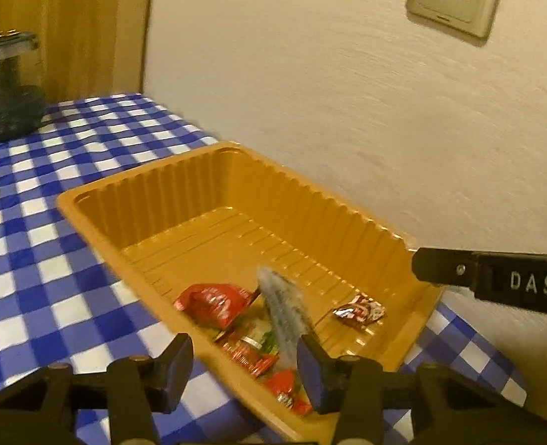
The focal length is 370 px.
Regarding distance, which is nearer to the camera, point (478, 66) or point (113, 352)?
point (113, 352)

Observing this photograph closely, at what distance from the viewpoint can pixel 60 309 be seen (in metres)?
0.253

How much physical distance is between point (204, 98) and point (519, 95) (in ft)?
1.486

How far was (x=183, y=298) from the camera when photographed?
0.842ft

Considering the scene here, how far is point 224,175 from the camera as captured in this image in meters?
0.400

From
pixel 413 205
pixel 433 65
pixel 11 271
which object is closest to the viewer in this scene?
pixel 11 271

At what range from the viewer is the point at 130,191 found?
1.028 feet

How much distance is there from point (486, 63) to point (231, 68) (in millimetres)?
350

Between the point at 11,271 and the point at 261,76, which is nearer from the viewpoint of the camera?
the point at 11,271

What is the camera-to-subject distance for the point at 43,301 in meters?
0.255

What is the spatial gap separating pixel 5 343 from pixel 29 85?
1.361 ft

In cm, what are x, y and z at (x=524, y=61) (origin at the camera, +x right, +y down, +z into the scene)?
(20.9, -13.7, 23.5)

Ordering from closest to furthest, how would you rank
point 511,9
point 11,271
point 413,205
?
point 511,9
point 11,271
point 413,205

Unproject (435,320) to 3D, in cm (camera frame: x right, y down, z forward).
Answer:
(15.7, 9.0, 32.6)

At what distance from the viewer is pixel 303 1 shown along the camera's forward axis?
37.9 cm

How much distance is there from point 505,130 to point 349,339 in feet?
0.733

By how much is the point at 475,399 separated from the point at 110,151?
0.508 meters

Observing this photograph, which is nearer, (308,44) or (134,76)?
(308,44)

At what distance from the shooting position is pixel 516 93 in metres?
0.250

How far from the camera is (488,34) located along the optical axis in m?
0.250

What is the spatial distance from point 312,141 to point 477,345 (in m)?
0.287

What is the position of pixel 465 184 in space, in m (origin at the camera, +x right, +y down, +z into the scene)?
(0.177, -0.037, 0.309)

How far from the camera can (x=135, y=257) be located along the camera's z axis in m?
0.318
